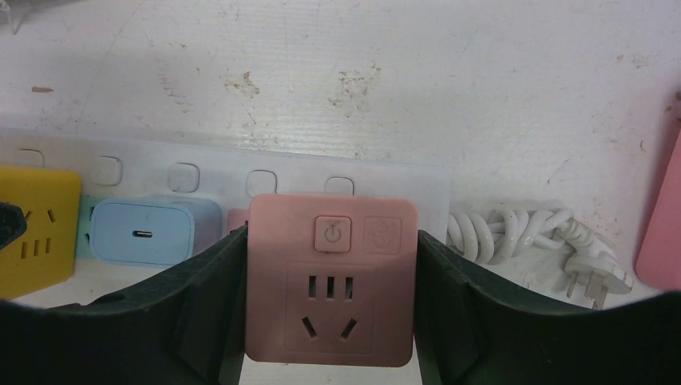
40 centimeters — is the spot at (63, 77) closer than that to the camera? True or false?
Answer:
true
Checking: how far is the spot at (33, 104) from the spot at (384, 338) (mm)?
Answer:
roughly 247 millimeters
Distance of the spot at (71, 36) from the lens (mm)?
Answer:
roughly 212 millimeters
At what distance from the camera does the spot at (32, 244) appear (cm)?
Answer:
roughly 15.7 centimeters
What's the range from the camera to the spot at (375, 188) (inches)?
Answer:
roughly 7.2 inches
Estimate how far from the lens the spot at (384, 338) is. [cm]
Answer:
roughly 11.7 centimeters
